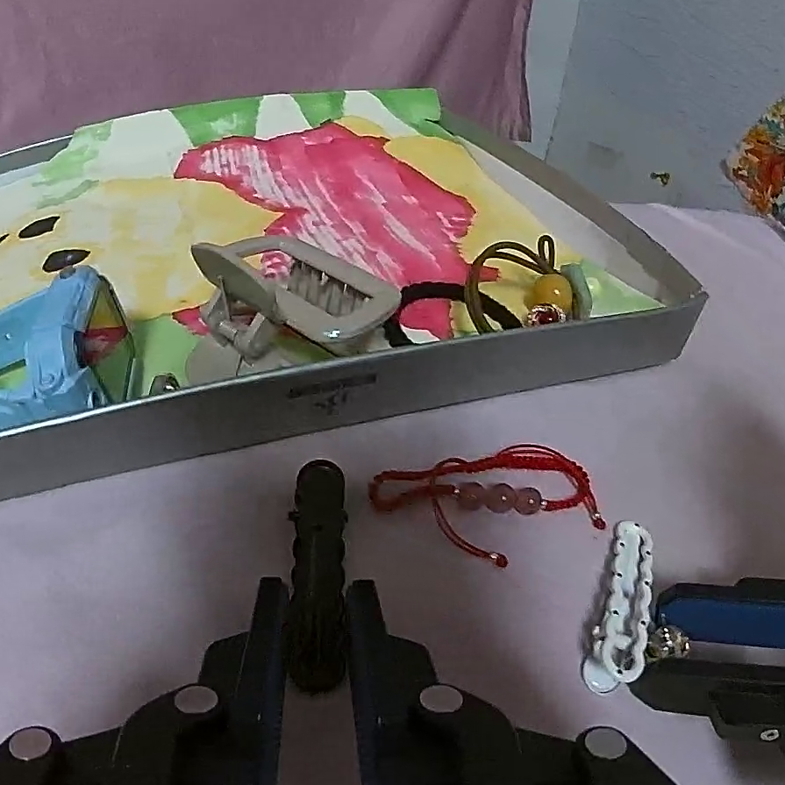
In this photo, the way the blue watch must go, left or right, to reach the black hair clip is right.
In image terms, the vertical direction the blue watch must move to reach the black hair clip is down.
